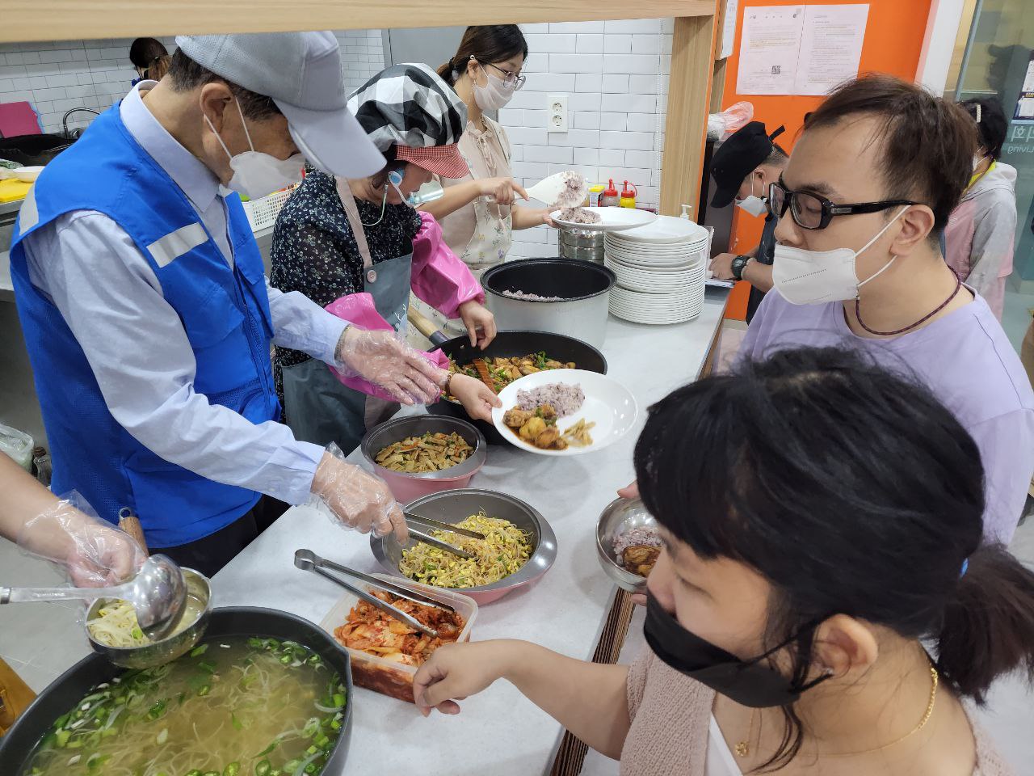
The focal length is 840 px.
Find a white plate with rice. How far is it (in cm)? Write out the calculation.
Pixel: (565, 402)
Endpoints: (493, 409), (638, 411)
Span in pixels = sqrt((638 - 493)^2 + (411 - 409)^2) = 145 px
True span ≈ 24.2 cm
Distance from the camera = focal length * true span / span in pixels = 840 * 24.2 / 145 = 140.2 cm
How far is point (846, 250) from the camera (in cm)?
112.1
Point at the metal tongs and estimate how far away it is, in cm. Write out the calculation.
Pixel: (386, 608)
Endpoints: (295, 554), (438, 632)
Span in pixels = sqrt((438 - 295)^2 + (632 - 554)^2) = 163 px
True span ≈ 20.6 cm
Distance from the camera = focal length * true span / span in pixels = 840 * 20.6 / 163 = 106.2 cm
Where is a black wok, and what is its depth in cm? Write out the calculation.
Pixel: (505, 351)
Endpoints: (436, 347), (600, 353)
Span in pixels = sqrt((600 - 436)^2 + (353 - 347)^2) = 164 px
True span ≈ 31.3 cm
Distance from the camera = focal length * true span / span in pixels = 840 * 31.3 / 164 = 160.3 cm
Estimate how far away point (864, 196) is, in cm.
108.0
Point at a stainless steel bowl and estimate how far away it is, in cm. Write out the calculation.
Pixel: (461, 512)
Endpoints: (372, 537), (554, 543)
Span in pixels = sqrt((554 - 372)^2 + (543 - 537)^2) = 182 px
True span ≈ 25.6 cm
Distance from the camera = focal length * true span / span in pixels = 840 * 25.6 / 182 = 118.2 cm
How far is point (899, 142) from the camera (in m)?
1.056
